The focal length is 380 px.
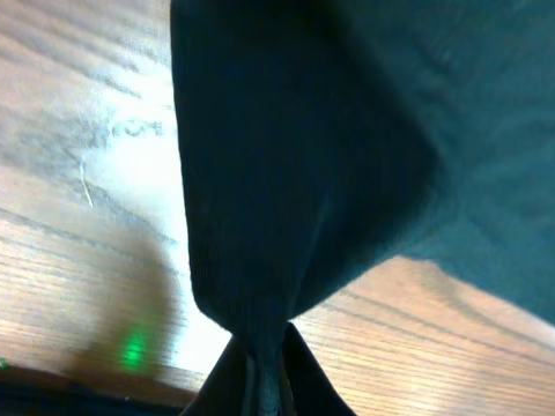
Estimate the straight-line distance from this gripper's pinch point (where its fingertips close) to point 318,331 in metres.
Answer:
0.15

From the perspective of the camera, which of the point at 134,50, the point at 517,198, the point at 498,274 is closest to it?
the point at 134,50

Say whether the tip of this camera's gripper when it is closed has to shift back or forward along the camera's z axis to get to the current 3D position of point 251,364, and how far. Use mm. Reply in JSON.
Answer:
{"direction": "back", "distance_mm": 22}

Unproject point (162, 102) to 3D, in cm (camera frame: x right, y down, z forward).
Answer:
(-4.7, -4.3, 15.2)

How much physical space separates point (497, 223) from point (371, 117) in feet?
0.32

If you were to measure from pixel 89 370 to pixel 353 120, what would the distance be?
22.2 centimetres

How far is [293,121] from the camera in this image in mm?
164

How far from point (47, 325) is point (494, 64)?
26.5 cm

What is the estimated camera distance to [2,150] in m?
0.16

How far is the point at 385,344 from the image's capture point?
24.8 centimetres

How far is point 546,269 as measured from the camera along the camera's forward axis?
22.5 centimetres

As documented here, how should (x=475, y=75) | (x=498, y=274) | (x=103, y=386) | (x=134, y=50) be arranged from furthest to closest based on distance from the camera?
(x=103, y=386), (x=498, y=274), (x=475, y=75), (x=134, y=50)

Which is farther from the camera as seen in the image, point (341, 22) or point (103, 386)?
point (103, 386)

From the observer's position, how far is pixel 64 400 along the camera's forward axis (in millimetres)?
245

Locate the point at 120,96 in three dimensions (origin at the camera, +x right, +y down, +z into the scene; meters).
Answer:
(-0.063, -0.045, 0.149)

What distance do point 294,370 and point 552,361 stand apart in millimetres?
295

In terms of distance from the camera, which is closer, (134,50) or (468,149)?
(134,50)

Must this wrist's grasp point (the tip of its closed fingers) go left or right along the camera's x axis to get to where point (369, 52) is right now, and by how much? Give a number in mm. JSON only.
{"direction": "right", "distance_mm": 41}

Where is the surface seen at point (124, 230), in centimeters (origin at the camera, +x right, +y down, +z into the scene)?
(-7.6, 1.1, 18.3)

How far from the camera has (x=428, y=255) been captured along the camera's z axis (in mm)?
211

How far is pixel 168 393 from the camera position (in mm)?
256

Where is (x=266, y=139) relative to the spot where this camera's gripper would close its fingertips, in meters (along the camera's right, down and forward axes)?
(-0.001, -0.064, 0.069)

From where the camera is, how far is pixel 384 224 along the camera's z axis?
0.19 m

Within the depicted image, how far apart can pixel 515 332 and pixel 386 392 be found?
0.10 metres

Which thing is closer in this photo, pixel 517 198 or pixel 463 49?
pixel 463 49

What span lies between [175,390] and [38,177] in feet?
0.56

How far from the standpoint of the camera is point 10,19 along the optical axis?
5.16 inches
